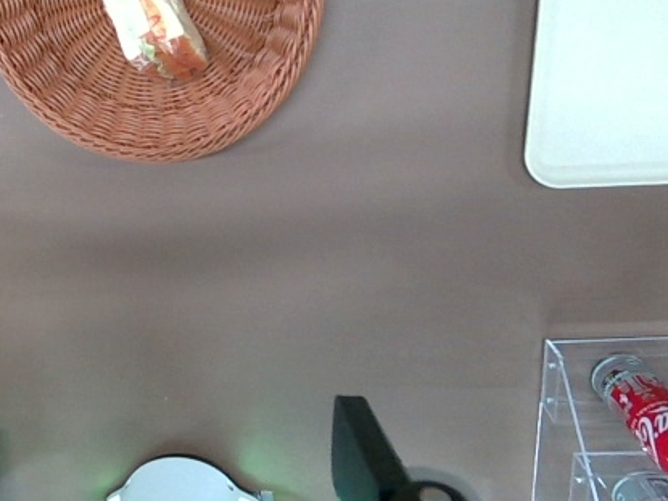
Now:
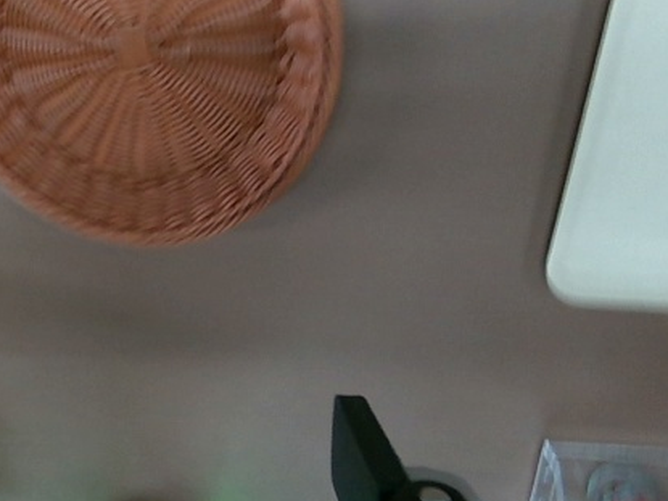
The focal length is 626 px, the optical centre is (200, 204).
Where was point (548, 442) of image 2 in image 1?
[549, 341]
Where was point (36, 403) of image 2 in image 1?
[70, 348]
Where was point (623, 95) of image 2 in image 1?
out of view
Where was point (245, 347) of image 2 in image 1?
[262, 268]
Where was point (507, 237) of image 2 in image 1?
[488, 134]
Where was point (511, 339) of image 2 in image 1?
[503, 234]
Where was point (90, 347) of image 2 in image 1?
[120, 284]
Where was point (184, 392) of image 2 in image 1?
[209, 321]
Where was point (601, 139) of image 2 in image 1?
[556, 34]
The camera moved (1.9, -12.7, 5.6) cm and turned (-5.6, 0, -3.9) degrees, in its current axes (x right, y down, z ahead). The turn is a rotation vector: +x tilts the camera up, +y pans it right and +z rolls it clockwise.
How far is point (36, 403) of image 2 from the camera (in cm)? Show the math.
Match in image 1: (70, 348)
Lens distortion: small
With the camera's turn undone = (70, 348) rotated by (5.6, 0, 3.9) degrees = (65, 276)
Parallax in y = 276 - 403 = -127 px
Pixels from centre = 276 - 204 = 72 px
Depth = (focal length * move down - pixels from centre * move ahead) / parallax = (626 * (-12.7) - 72 * 5.6) / (-127) = (-7950.2 - 403.2) / (-127) = -8353.4 / (-127) = 65.8 cm
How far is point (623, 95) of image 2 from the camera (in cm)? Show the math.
Match in image 1: out of view, so can't triangulate
Estimated depth ≈ 44.2 cm
